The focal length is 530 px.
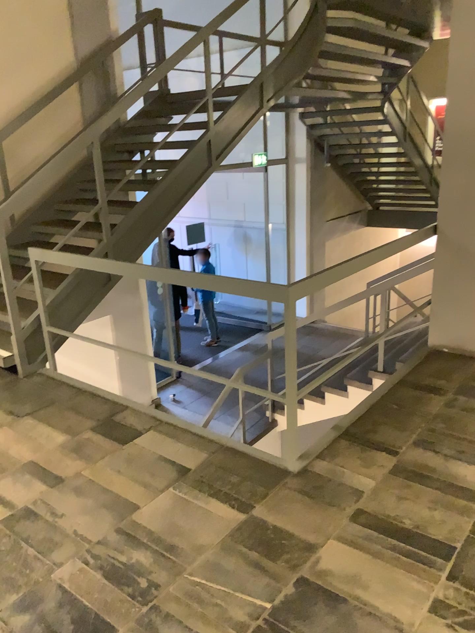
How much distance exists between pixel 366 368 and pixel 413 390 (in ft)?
1.14

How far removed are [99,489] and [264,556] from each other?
861 millimetres

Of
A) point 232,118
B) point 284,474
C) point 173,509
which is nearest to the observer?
point 173,509

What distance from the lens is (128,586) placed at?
1874 mm

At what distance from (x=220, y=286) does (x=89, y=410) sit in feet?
4.02

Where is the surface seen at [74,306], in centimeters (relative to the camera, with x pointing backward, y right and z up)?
(-396, -122, 2)

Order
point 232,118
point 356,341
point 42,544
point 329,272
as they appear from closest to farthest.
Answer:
point 42,544 < point 329,272 < point 356,341 < point 232,118

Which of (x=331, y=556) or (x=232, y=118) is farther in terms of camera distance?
(x=232, y=118)

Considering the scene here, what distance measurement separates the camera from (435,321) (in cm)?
377

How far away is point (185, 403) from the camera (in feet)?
10.5

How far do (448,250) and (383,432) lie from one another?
4.88 ft

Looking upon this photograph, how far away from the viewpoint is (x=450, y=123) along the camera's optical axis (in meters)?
3.49

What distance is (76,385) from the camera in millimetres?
3475

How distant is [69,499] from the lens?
2.36 meters

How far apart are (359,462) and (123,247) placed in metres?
2.46

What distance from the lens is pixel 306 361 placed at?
277 cm

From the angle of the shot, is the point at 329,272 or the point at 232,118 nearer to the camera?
the point at 329,272

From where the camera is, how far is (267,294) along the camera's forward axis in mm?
2406

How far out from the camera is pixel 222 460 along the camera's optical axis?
2.62m

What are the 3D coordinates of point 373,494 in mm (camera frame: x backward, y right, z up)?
(-2299, 599, -809)

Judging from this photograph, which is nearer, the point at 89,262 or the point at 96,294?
the point at 89,262

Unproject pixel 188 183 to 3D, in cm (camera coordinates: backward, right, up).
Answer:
(-470, -43, 113)

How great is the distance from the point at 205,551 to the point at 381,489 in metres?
0.83
